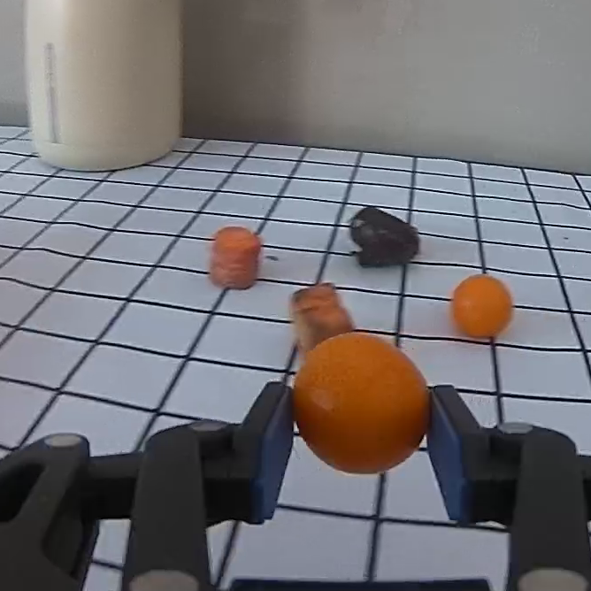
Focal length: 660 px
Input: Ignore everything else; how wide is the smaller orange at pixel [482, 307] in meters? No need to be exact. Leave out the unit.
Output: 0.03
Input: Depth of the smaller orange at pixel [482, 307] from the viewer in meters? No need to be exact. Leave out the unit.
Output: 0.32
